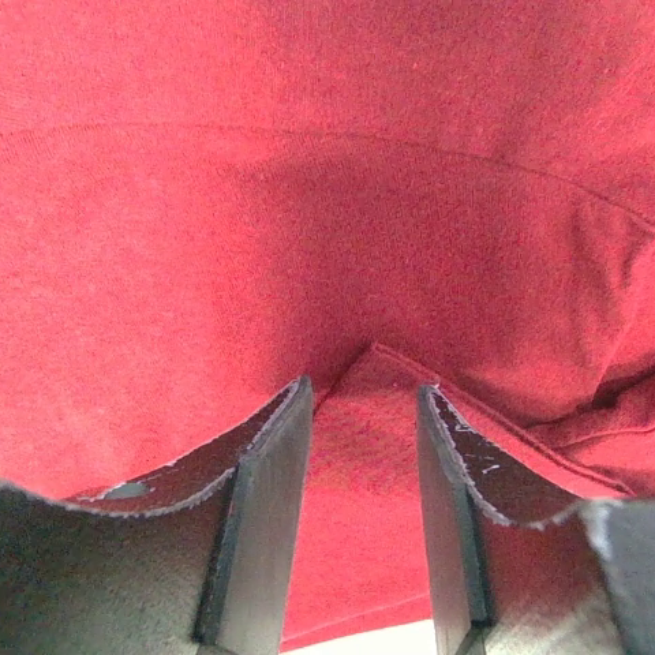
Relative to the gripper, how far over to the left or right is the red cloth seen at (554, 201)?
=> right by 48 mm
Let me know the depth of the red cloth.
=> 132 mm
